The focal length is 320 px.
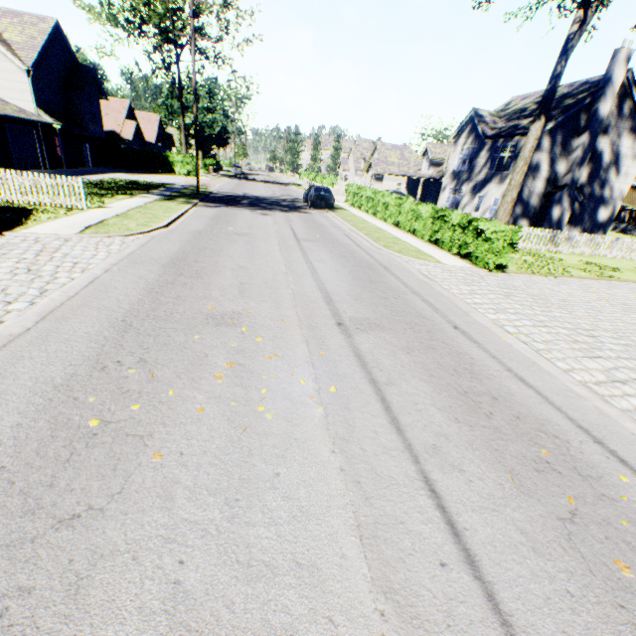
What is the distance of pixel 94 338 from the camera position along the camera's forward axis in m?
4.97

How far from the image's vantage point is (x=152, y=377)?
430cm

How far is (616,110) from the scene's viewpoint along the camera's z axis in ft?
73.8

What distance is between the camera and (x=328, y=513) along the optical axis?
114 inches

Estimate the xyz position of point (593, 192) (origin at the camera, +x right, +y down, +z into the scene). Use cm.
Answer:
(2165, -987, 2497)

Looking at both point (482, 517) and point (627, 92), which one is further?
point (627, 92)

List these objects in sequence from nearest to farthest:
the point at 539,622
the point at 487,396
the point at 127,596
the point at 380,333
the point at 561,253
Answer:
the point at 127,596
the point at 539,622
the point at 487,396
the point at 380,333
the point at 561,253

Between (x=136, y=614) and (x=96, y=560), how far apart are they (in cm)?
52

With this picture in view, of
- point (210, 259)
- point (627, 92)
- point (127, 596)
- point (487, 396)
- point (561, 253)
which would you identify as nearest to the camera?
point (127, 596)

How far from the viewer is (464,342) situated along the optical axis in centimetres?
648

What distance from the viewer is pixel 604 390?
5.43m

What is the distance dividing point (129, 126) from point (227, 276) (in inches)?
1779

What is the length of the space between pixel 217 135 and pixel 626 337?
206 feet

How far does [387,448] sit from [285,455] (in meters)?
1.18

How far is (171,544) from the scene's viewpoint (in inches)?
99.0

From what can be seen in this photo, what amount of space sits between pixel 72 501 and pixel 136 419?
98cm

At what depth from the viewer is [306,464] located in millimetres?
3352

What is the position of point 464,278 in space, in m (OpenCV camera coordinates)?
(5.02, -1.34, 10.88)

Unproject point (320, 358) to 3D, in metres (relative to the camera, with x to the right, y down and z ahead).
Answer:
(0.04, 0.67, 5.28)

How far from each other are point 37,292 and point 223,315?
3.53 metres

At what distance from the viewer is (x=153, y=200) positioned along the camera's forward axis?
1800 centimetres

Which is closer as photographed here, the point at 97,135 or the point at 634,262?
the point at 634,262

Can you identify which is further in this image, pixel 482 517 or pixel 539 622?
pixel 482 517
